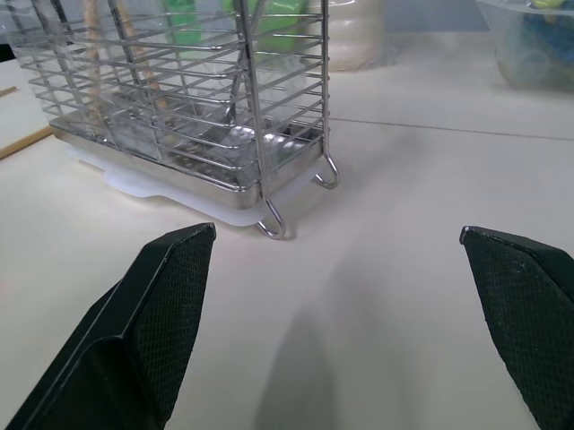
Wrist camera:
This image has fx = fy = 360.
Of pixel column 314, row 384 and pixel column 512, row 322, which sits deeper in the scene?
Pixel column 314, row 384
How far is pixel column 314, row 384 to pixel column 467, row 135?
0.219 m
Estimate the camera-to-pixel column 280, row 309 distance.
0.139 m
